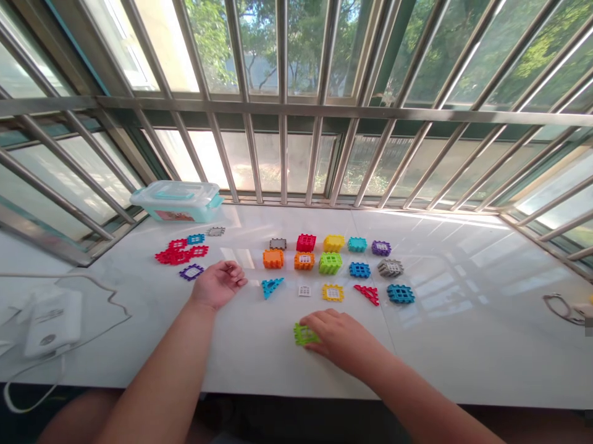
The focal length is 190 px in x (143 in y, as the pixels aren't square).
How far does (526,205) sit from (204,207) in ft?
4.130

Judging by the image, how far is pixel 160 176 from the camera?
76.8cm

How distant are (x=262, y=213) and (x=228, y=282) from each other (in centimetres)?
46.8

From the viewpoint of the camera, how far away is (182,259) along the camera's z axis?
547mm

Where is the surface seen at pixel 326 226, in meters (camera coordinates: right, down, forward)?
(0.136, 0.026, 0.857)

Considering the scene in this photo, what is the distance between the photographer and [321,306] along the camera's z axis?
445 millimetres

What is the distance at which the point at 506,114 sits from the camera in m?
0.491

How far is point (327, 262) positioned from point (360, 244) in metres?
0.158

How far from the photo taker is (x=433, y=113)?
19.49 inches

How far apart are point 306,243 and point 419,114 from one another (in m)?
0.537

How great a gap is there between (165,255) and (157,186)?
1.148ft

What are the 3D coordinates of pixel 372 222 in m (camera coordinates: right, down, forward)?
(0.349, 0.003, 0.876)

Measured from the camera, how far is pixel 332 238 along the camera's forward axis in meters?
0.568

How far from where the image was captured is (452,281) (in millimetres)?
1058

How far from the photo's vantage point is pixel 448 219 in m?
0.859

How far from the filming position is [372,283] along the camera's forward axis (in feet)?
1.667

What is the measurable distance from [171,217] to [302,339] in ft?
2.050

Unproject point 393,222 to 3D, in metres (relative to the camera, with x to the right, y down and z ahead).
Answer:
(0.457, 0.008, 0.894)
